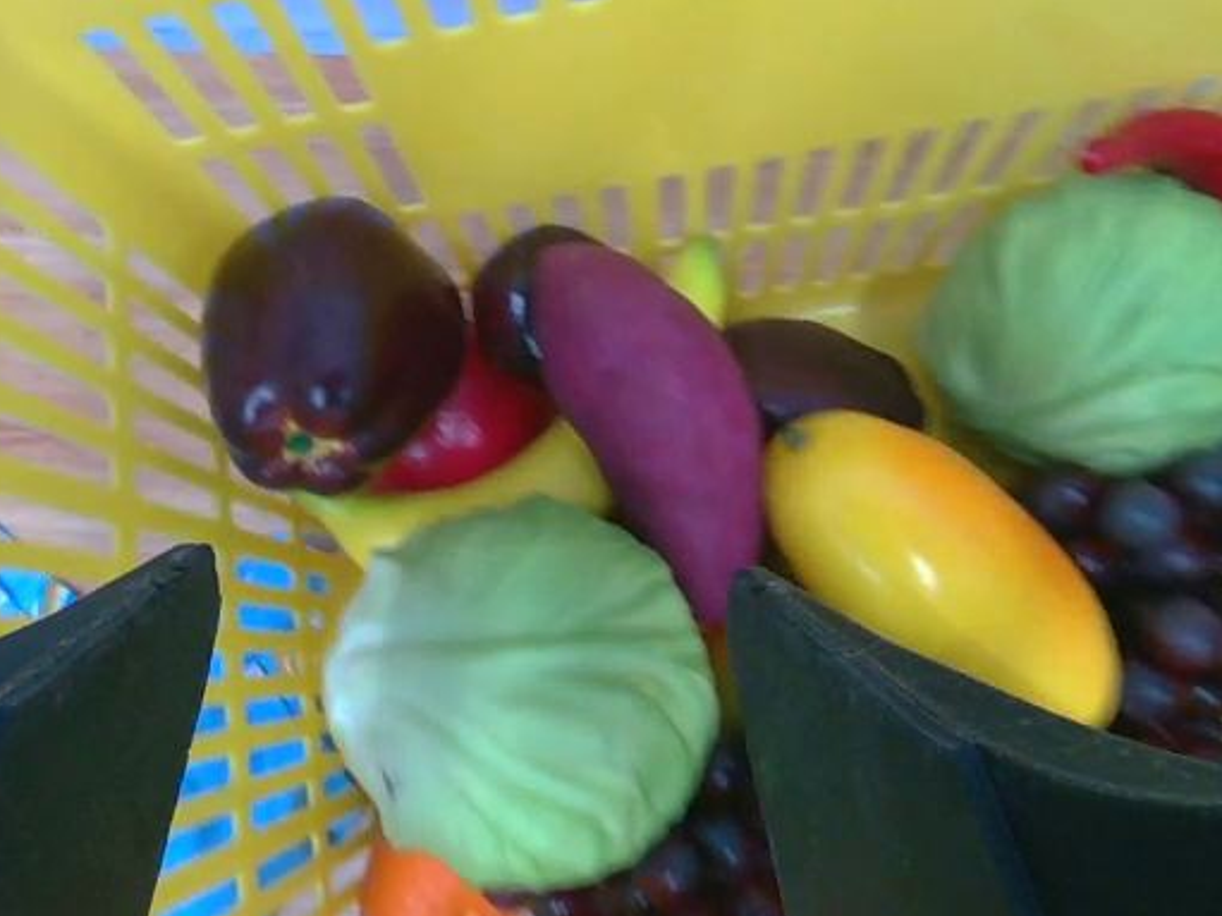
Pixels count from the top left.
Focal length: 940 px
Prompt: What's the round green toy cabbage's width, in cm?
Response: 9.2

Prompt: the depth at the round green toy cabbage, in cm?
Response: 20.9

